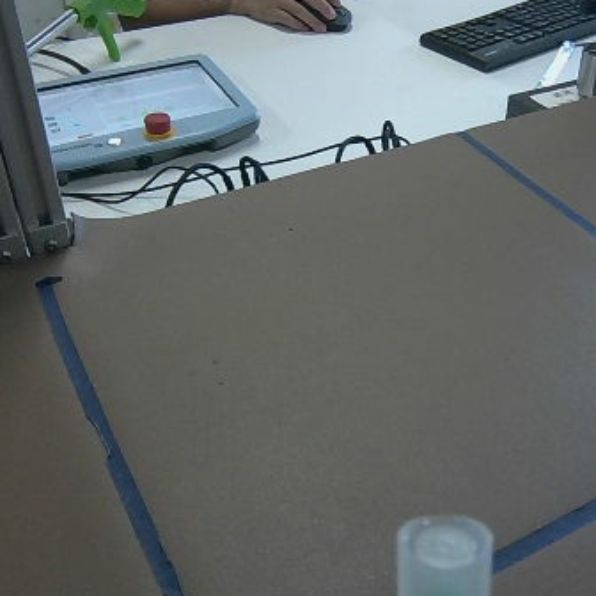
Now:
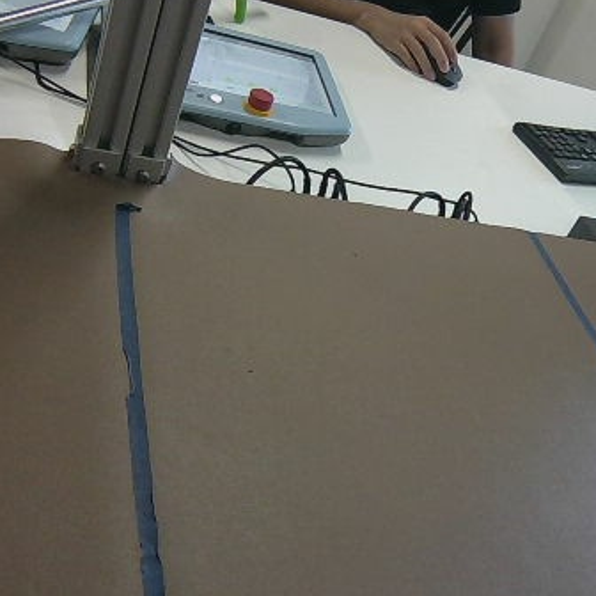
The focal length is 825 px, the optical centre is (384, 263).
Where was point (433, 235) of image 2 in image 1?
[364, 176]
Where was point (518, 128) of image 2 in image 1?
[425, 40]
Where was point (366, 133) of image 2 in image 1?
[277, 110]
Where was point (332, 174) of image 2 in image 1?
[247, 163]
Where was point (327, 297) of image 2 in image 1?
[275, 280]
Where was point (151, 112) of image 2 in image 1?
[28, 183]
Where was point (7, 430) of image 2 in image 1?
out of view
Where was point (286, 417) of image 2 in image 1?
[271, 412]
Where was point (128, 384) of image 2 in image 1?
[103, 448]
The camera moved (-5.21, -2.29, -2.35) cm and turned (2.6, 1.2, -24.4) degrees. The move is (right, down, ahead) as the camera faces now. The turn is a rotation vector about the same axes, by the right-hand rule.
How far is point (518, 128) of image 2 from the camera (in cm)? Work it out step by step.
In image 1: (425, 40)
Lens distortion: small
With the camera's turn undone = (425, 40) rotated by (-2.6, -1.2, 24.4) degrees = (487, 112)
Disparity in x = 487 − 518 = -31 px
Pixels from centre = 487 − 384 = 103 px
Depth = (focal length × move right − pixels from centre × move ahead) / disparity = (825 × (-5.21) − 103 × (-2.35)) / (-31) = (-4298.25 − (-242.05)) / (-31) = -4056.2 / (-31) = 130.8 cm
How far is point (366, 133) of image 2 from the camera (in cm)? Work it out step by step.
In image 1: (277, 110)
Lens distortion: small
With the camera's turn undone = (277, 110) rotated by (-2.6, -1.2, 24.4) degrees = (325, 113)
Disparity in x = 325 − 366 = -41 px
Pixels from centre = 325 − 384 = -59 px
Depth = (focal length × move right − pixels from centre × move ahead) / disparity = (825 × (-5.21) − (-59) × (-2.35)) / (-41) = (-4298.25 − 138.65) / (-41) = -4436.9 / (-41) = 108.2 cm
